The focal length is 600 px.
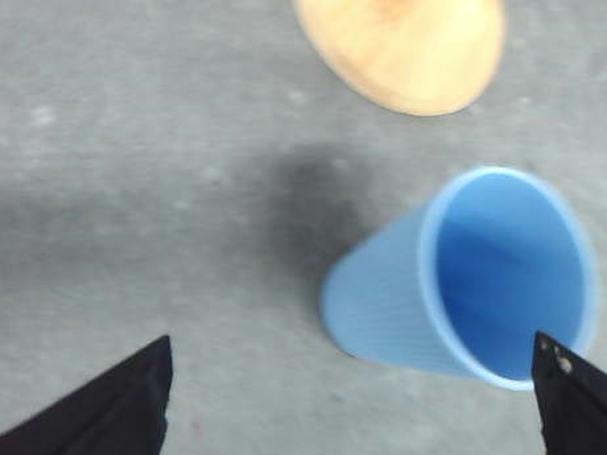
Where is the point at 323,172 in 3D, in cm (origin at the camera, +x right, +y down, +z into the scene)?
(1.1, -3.0, 32.6)

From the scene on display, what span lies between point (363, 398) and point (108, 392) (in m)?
0.219

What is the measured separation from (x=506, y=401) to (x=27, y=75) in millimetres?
297

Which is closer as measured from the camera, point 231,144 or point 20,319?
point 20,319

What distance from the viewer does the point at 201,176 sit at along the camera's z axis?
0.973 ft

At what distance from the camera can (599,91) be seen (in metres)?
0.440

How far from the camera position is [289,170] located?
12.49 inches

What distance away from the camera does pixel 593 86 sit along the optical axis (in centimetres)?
43.9

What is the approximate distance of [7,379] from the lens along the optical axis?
0.807ft

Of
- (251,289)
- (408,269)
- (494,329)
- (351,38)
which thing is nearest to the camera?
(408,269)

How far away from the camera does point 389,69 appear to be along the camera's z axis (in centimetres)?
34.7

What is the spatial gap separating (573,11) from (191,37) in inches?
12.16

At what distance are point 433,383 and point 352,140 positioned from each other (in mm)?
141

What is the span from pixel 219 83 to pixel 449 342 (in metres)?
0.182

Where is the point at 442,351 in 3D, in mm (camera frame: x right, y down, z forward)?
(49, 44, 210)

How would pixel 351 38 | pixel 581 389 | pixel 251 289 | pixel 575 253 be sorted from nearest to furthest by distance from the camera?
pixel 581 389 → pixel 575 253 → pixel 251 289 → pixel 351 38

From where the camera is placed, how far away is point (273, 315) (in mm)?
296

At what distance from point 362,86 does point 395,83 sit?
0.066 ft

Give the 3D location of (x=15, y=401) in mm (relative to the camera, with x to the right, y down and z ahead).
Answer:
(-111, 67, 246)

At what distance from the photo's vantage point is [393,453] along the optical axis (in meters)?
0.304

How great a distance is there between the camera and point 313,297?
306 millimetres

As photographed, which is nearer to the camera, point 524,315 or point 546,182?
point 524,315

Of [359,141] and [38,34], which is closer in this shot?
[38,34]
